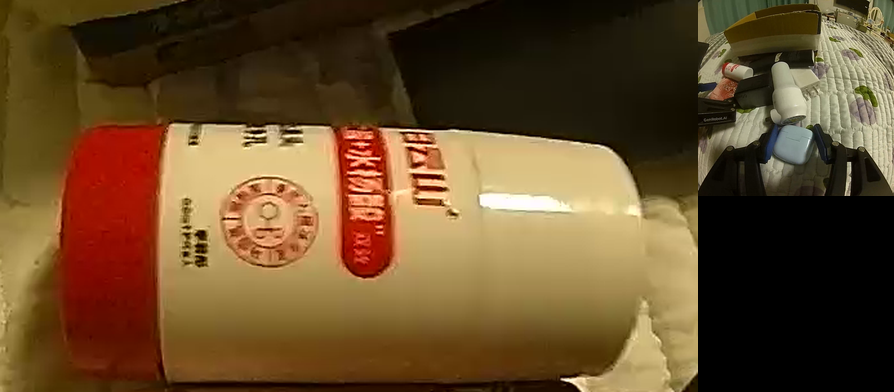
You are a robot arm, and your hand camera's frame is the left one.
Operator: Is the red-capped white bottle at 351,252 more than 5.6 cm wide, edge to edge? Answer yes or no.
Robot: No
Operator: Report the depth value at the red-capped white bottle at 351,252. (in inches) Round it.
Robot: Its depth is about 4 in.
